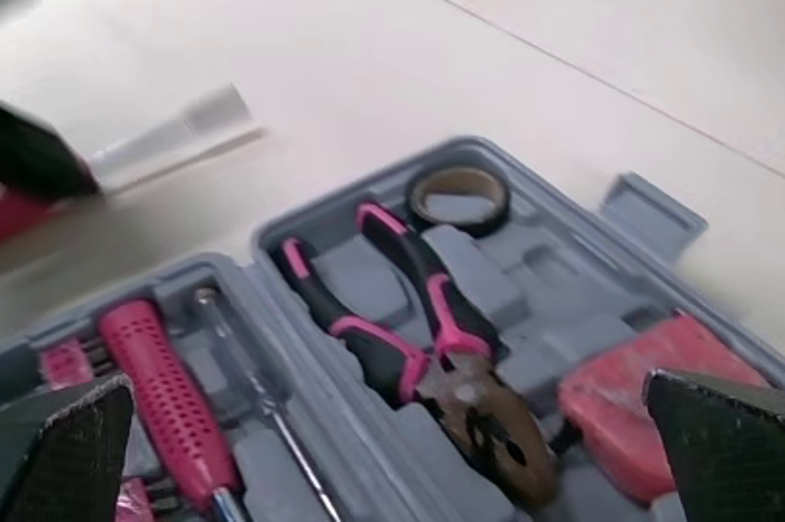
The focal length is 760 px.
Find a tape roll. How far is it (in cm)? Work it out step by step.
Location: (463, 180)
Edge pixels: (409, 190), (510, 208)
Apparent span = √((510 - 409)² + (208 - 190)²) = 103 px
Physical span ≈ 4.4 cm
Distance = focal length · physical span / apparent span = 760 · 4.4 / 103 = 32.5 cm
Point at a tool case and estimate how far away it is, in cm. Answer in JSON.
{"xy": [569, 279], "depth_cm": 28.9}
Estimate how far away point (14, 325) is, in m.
0.339
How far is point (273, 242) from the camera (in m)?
0.322
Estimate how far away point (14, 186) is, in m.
0.362
